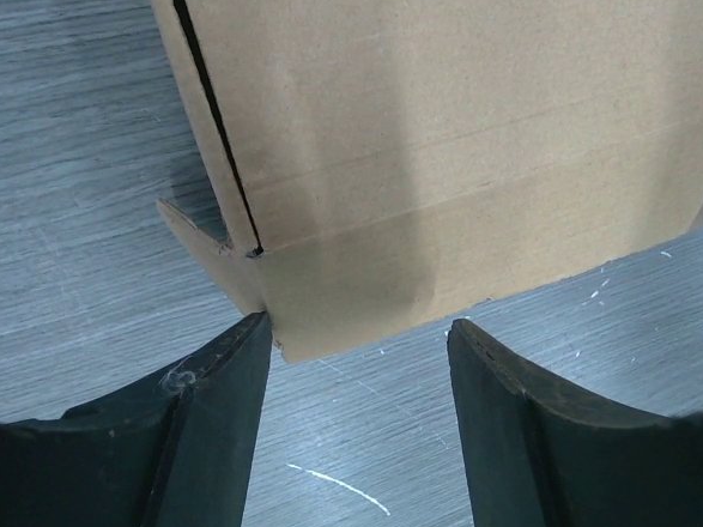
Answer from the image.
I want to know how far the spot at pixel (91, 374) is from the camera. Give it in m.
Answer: 0.184 metres
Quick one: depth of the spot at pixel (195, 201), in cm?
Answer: 17.3 centimetres
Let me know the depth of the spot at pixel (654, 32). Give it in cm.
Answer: 13.1 centimetres
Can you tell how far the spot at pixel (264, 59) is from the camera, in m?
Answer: 0.102 metres
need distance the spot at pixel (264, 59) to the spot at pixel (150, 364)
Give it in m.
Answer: 0.138 metres
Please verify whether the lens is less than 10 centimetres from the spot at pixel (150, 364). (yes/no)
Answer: no
